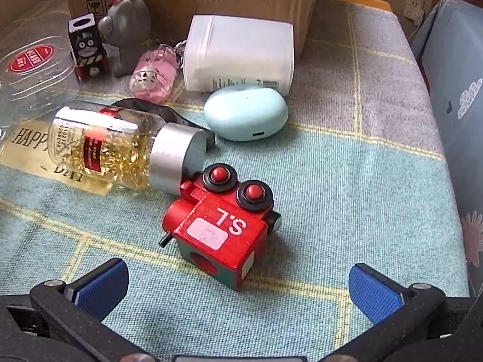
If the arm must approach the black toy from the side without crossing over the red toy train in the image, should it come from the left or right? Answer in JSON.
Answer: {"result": "left"}
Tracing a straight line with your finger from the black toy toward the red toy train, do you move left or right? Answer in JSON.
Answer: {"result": "right"}
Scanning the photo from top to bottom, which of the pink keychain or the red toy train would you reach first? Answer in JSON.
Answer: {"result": "the pink keychain"}
